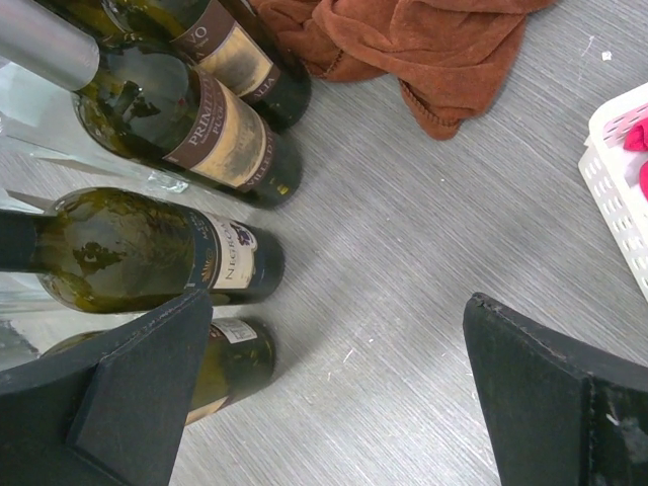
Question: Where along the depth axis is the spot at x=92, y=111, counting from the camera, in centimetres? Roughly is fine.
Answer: The camera is 25 cm from the spot at x=92, y=111.

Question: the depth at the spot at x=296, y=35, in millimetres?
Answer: I'd estimate 402 mm.

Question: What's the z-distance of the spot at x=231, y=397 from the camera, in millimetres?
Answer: Roughly 338 mm from the viewpoint.

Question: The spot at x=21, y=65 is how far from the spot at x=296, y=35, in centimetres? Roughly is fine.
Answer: I'd say 25 cm.

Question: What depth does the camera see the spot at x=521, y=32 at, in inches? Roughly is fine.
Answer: Roughly 14 in.

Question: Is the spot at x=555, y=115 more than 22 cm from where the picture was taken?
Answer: yep

